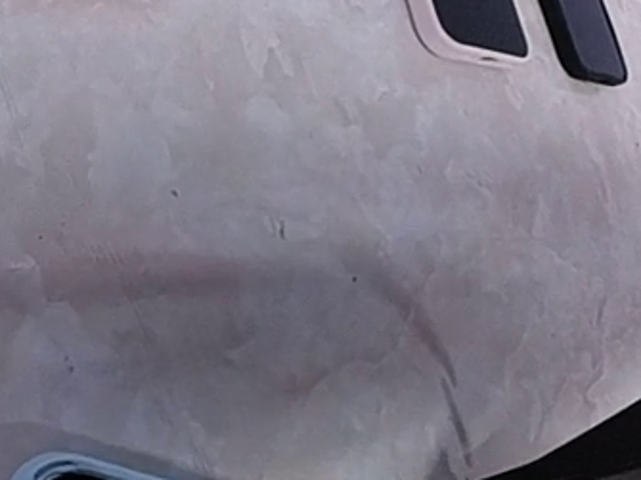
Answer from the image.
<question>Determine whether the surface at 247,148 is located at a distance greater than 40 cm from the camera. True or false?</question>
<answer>False</answer>
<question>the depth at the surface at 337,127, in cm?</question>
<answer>Roughly 23.6 cm.</answer>
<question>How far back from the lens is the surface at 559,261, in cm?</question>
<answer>It's 31.0 cm away.</answer>
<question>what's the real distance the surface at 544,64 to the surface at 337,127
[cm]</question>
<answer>Just about 17.4 cm.</answer>
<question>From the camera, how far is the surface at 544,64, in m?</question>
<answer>Approximately 0.352 m.</answer>
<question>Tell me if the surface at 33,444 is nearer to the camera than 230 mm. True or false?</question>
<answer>True</answer>
